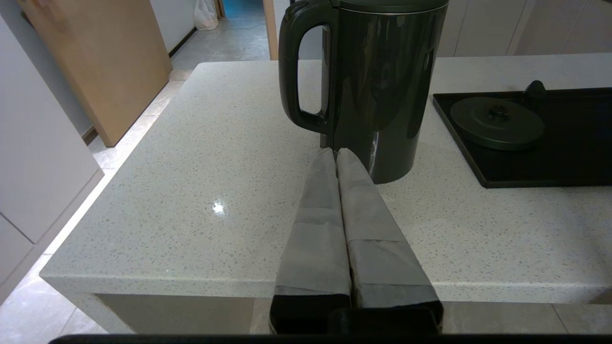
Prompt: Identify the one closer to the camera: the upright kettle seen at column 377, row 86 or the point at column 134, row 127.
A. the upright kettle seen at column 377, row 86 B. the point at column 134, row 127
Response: A

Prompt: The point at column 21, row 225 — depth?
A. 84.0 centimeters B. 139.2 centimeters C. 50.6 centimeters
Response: B

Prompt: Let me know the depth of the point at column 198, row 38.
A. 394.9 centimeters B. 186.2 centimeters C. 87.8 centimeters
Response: A

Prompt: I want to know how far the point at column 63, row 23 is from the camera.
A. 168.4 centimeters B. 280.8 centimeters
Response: A

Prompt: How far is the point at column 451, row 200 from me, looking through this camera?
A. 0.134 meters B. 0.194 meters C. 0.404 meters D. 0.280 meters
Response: C

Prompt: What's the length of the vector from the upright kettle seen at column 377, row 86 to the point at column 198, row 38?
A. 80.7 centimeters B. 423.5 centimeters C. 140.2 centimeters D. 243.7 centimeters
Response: B

